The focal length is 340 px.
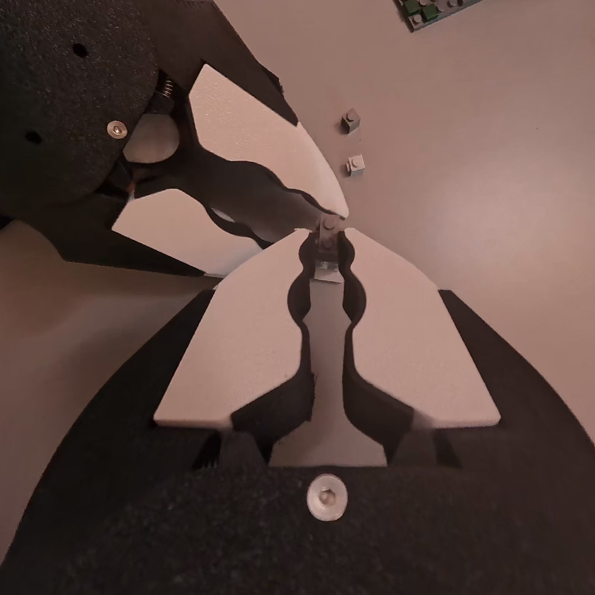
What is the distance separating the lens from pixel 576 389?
188 mm

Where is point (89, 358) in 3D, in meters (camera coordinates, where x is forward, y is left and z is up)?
(0.212, 0.115, -0.032)

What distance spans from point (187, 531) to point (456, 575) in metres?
0.04

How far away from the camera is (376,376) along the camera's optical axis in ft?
0.24

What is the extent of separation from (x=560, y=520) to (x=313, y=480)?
0.04 metres

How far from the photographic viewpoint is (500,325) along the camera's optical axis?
0.624 ft

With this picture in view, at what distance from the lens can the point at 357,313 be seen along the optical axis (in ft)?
0.33

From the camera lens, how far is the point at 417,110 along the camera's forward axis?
0.619 feet

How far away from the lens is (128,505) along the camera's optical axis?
5.5cm

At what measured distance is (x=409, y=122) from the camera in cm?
18.9

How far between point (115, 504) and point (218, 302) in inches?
1.83

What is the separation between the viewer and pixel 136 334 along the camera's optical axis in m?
0.21

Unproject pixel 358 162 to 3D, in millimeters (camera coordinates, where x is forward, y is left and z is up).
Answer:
(182, -35, 76)

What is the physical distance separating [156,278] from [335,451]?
14.1cm

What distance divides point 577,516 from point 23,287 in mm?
258

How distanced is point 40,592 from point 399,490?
0.152 ft

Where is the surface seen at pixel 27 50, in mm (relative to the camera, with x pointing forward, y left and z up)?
(97, 76, 71)

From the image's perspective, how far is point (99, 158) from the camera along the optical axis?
11.6cm
